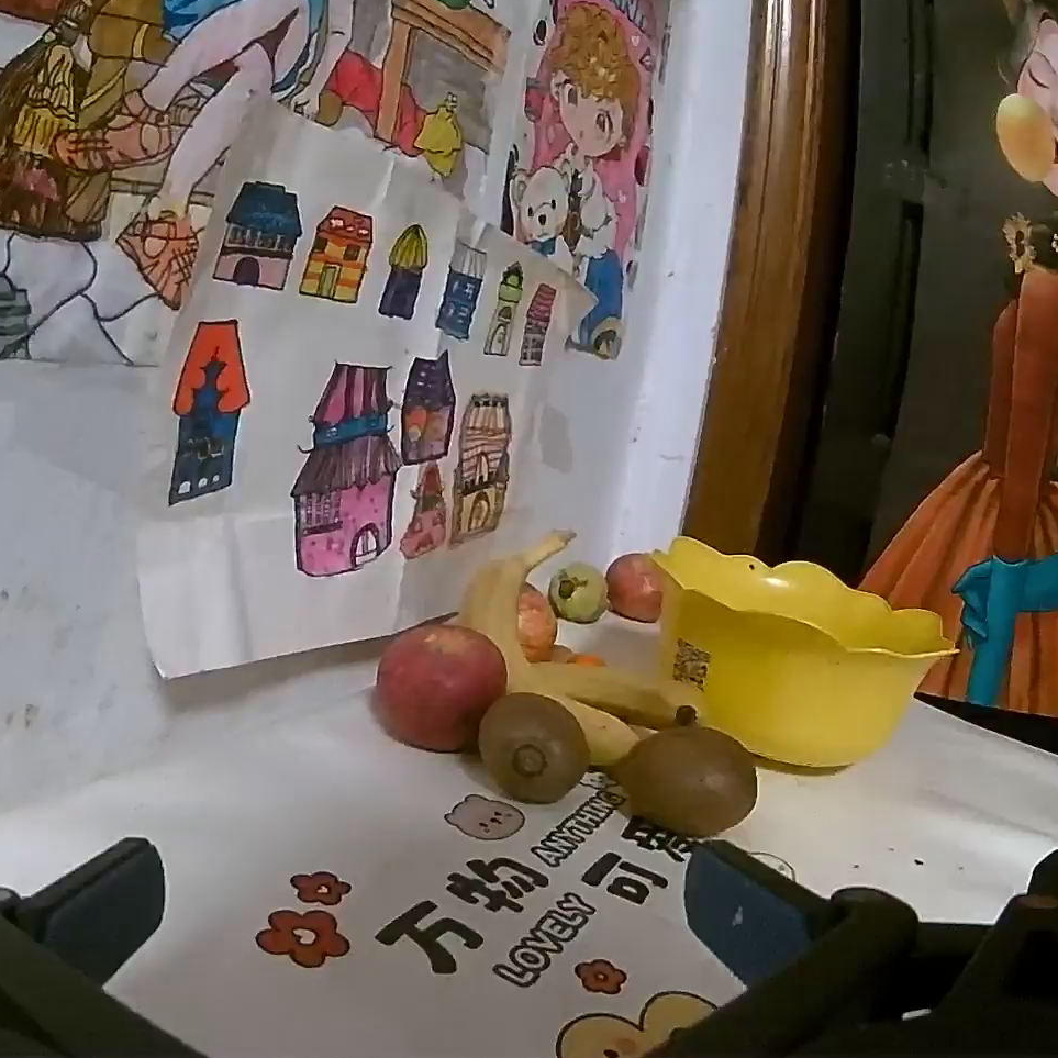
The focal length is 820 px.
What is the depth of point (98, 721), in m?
0.334
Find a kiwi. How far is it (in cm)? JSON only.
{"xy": [530, 742], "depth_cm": 37.4}
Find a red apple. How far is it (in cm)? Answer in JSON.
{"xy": [438, 677], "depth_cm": 40.9}
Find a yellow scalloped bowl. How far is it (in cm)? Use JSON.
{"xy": [804, 667], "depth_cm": 41.3}
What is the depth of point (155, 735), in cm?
36.3
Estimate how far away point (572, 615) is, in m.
0.700
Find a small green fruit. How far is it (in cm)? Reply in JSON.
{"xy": [579, 588], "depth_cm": 69.1}
